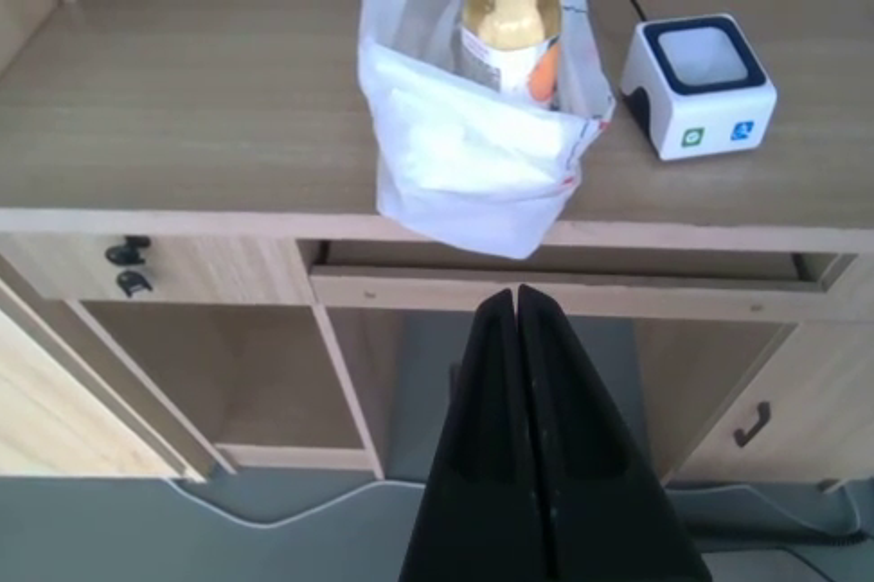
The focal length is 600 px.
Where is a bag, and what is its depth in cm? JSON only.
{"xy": [479, 167], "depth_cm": 41.4}
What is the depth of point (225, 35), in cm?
66.2
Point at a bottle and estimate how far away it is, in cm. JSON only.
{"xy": [511, 27], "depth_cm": 41.0}
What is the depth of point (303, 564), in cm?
105.0
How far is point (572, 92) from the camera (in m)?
0.46
